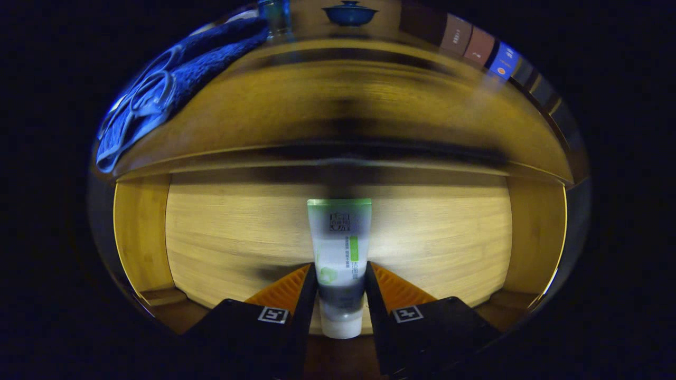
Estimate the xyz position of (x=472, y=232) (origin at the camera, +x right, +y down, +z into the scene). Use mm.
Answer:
(149, 47, 153)

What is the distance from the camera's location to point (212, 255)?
14.7cm

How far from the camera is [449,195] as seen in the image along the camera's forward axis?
15.7cm

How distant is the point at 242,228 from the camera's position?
0.151 metres

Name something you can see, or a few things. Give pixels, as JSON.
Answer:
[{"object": "tube", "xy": [339, 247]}, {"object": "dark blue lidded bowl", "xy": [349, 13]}, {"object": "blue towel", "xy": [175, 84]}]

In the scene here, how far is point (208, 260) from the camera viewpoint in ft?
0.479

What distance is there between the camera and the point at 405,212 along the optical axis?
155 mm

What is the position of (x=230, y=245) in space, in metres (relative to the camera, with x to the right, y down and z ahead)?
(-0.118, 0.059, 0.149)

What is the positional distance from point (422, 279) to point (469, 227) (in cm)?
8.5

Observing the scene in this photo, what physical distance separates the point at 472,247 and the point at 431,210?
83mm

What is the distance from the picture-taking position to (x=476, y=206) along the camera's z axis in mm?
156

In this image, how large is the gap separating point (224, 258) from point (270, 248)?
6.4cm

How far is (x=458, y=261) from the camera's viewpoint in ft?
0.490

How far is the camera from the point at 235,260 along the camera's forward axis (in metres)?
0.147
